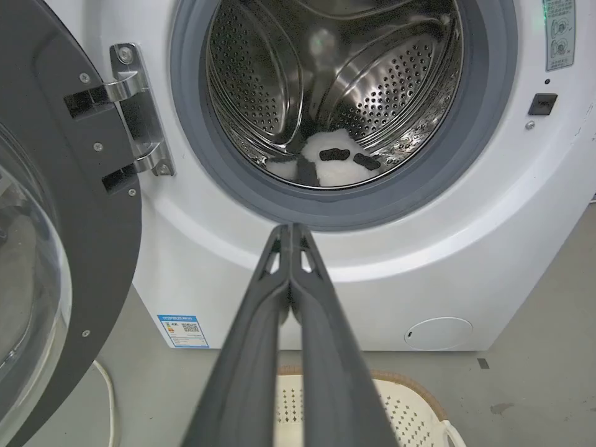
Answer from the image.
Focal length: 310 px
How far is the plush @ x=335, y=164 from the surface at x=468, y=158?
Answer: 21.1 cm
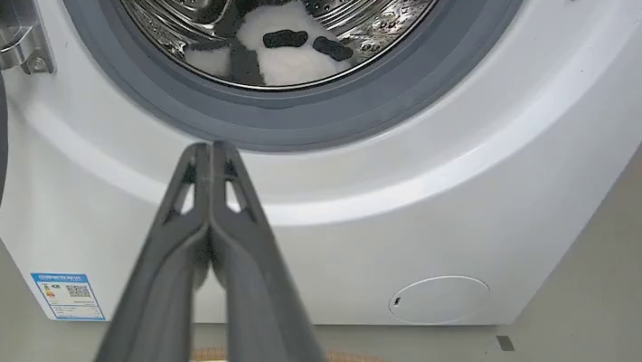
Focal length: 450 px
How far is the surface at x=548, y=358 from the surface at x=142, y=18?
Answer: 64.1 cm
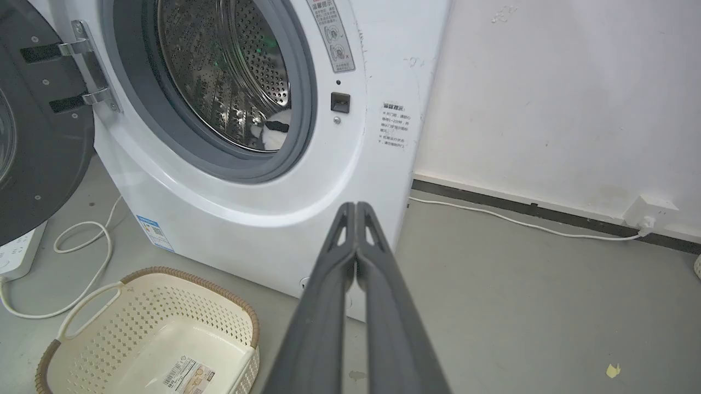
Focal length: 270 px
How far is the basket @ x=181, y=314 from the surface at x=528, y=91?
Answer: 96.7 cm
